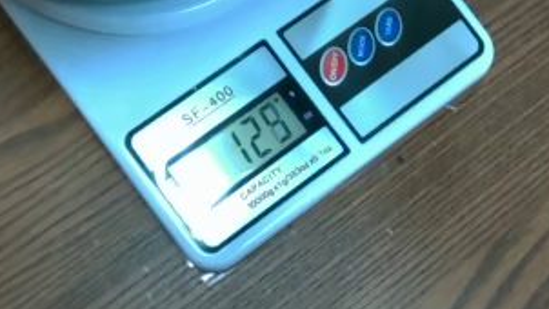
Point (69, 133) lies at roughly 24.5 cm from the camera.
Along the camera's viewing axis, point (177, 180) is 22.1 cm out.
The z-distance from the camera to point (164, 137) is 22.5 cm.
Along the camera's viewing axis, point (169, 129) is 22.6 cm out.
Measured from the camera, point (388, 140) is 23.3 cm away.
